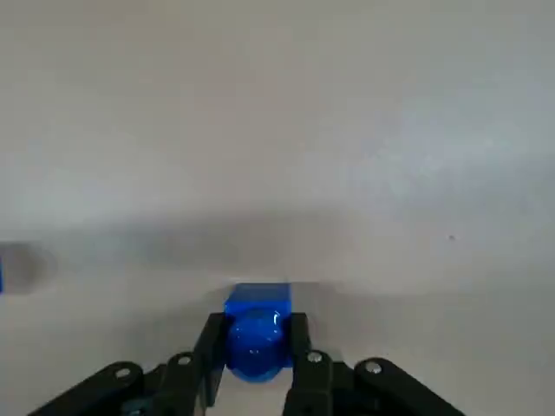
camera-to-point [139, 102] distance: 0.189 meters
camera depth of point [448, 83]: 0.177 meters
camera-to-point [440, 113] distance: 0.177 meters
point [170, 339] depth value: 0.189 meters
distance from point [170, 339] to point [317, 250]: 0.097 meters
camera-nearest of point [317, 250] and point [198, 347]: point [198, 347]
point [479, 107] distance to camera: 0.176 meters
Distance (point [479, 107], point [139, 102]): 0.186 meters
